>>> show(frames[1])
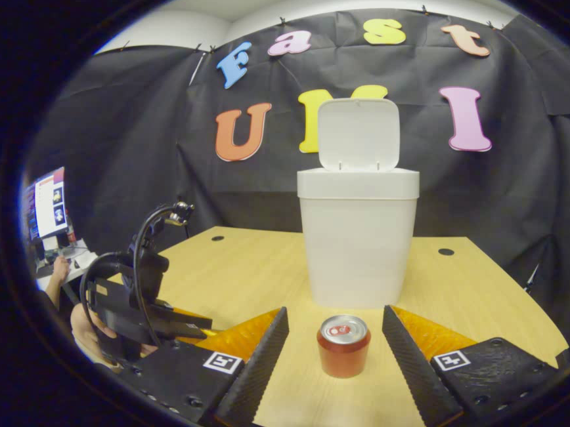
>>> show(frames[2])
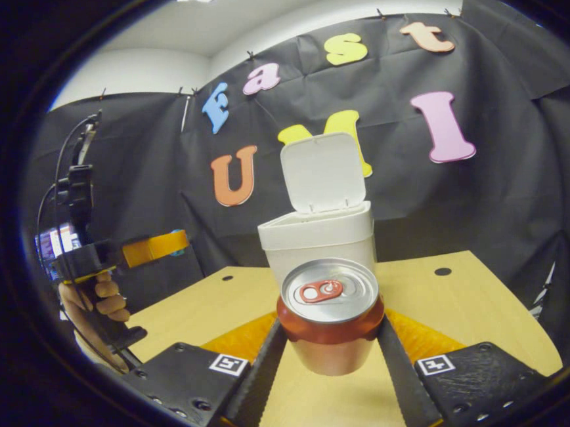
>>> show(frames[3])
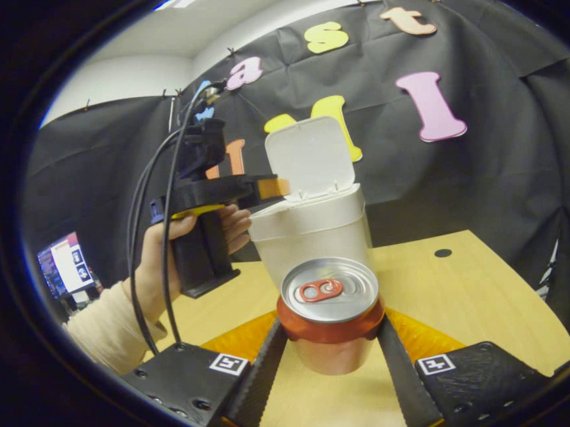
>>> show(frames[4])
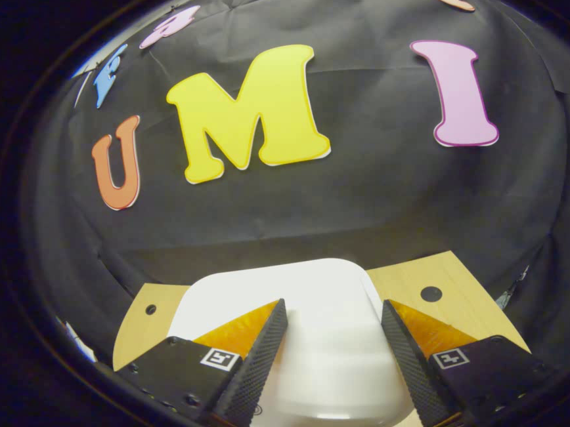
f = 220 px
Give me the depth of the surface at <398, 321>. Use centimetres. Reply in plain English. The estimated depth of the surface at <398, 321> from the camera is 10.0 centimetres.
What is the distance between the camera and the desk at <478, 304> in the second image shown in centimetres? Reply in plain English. Along the camera's viewing axis, the desk at <478, 304> in the second image shown is 27.0 centimetres out.
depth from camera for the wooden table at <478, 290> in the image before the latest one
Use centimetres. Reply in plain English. The estimated depth of the wooden table at <478, 290> in the image before the latest one from the camera is 26.2 centimetres.
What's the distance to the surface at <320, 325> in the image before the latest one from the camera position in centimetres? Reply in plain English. The camera sees the surface at <320, 325> in the image before the latest one at a depth of 9.6 centimetres.
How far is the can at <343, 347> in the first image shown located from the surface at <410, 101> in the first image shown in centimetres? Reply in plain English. The distance separating the can at <343, 347> in the first image shown and the surface at <410, 101> in the first image shown is roughly 82.3 centimetres.
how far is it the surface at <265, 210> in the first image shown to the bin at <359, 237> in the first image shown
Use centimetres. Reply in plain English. The 3D distance between the surface at <265, 210> in the first image shown and the bin at <359, 237> in the first image shown comes to 62.7 centimetres.
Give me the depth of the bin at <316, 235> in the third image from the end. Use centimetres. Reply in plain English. The z-distance from the camera to the bin at <316, 235> in the third image from the end is 31.8 centimetres.
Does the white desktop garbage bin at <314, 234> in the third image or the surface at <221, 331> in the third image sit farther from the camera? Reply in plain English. Between the white desktop garbage bin at <314, 234> in the third image and the surface at <221, 331> in the third image, the greater distance from the camera belongs to the surface at <221, 331> in the third image.
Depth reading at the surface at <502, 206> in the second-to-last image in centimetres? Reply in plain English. The scene depth at the surface at <502, 206> in the second-to-last image is 41.2 centimetres.
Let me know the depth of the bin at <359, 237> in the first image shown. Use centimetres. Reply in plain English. Seen from the camera, the bin at <359, 237> in the first image shown lies at a depth of 31.5 centimetres.
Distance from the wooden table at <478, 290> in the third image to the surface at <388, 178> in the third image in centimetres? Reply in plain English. The vector from the surface at <388, 178> in the third image to the wooden table at <478, 290> in the third image has a length of 47.7 centimetres.
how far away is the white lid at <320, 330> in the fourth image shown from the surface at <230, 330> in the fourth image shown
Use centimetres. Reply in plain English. Measured in 3D, the distance from the surface at <230, 330> in the fourth image shown to the white lid at <320, 330> in the fourth image shown is 7.8 centimetres.
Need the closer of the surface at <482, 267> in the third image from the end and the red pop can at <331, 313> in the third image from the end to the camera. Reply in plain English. When the surface at <482, 267> in the third image from the end and the red pop can at <331, 313> in the third image from the end are compared by distance to the camera, the closer is the red pop can at <331, 313> in the third image from the end.
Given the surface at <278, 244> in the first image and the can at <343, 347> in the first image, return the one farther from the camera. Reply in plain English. Comparing the can at <343, 347> in the first image and the surface at <278, 244> in the first image, the more distant object is the surface at <278, 244> in the first image.
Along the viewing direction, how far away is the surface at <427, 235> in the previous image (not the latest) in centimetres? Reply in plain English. Along the camera's viewing axis, the surface at <427, 235> in the previous image (not the latest) is 60.3 centimetres out.
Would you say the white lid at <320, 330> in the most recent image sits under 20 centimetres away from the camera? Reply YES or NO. YES
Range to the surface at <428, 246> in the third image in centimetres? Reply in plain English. The scene depth at the surface at <428, 246> in the third image is 54.5 centimetres.
